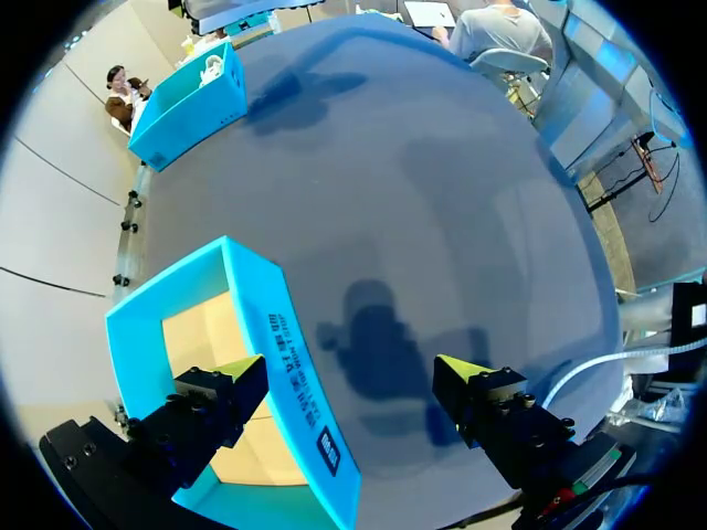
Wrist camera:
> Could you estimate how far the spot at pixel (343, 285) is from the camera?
The camera is 32.8 cm from the spot at pixel (343, 285).
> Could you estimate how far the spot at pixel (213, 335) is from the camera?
The camera is 32.7 cm from the spot at pixel (213, 335).
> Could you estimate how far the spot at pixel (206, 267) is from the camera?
The camera is 23.3 cm from the spot at pixel (206, 267).
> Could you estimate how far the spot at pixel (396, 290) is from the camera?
The camera is 32.0 cm from the spot at pixel (396, 290).
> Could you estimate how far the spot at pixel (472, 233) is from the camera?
The camera is 32.6 cm from the spot at pixel (472, 233).
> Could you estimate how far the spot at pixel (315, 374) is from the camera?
The camera is 29.9 cm from the spot at pixel (315, 374).
